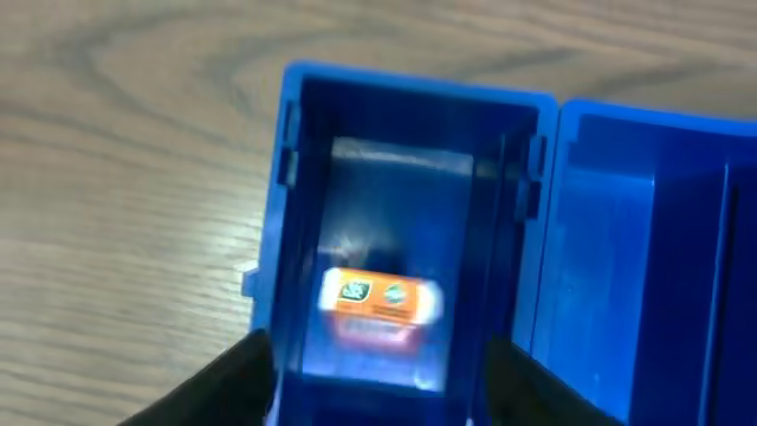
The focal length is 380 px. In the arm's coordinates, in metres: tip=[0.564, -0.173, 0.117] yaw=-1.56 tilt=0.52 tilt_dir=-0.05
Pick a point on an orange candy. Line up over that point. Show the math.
Orange candy: pixel (381, 304)
Where the gripper would land: (368, 301)
Error right in the image ~ 0.007 m
Error up in the image ~ -0.002 m
Image right, in the arm's axes = (cos(yaw), sin(yaw)) = (cos(-1.56), sin(-1.56)) = (0.011, -1.000)
Image up, in the arm's axes = (-sin(yaw), cos(yaw)) = (1.000, 0.011)
Move = error right * image right + error up * image up = 0.007 * (0.011, -1.000) + (-0.002) * (1.000, 0.011) = (-0.002, -0.007) m
Goal = tip + move = (0.564, -0.173) + (-0.002, -0.007) = (0.562, -0.180) m
Distance to move = sqrt((-0.002)**2 + (-0.007)**2) = 0.007 m
Lined up before moving (within 0.02 m)? 0.007 < 0.02, so yes
